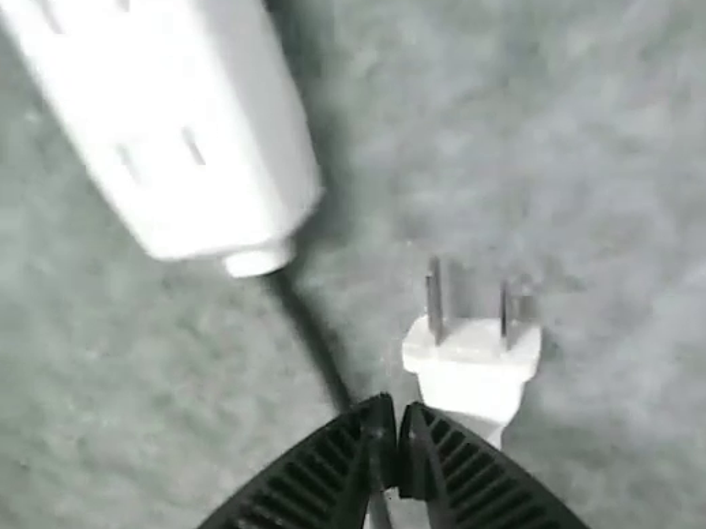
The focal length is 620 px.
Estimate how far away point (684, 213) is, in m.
0.102
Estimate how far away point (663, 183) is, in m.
0.100
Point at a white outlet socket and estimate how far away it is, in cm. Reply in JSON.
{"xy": [177, 120], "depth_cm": 9.0}
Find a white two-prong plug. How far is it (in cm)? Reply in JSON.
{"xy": [472, 363], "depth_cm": 11.1}
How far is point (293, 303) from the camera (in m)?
0.127
